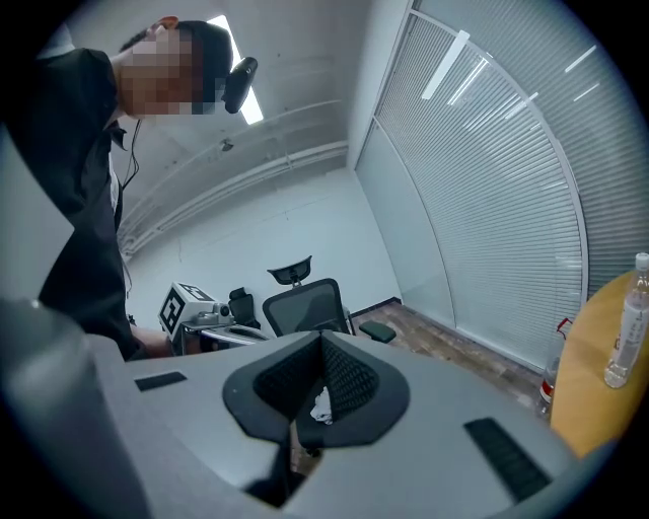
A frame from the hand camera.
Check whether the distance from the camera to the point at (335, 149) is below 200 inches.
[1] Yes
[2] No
[1] Yes
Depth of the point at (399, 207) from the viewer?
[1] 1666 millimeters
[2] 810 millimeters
[1] 1666 millimeters
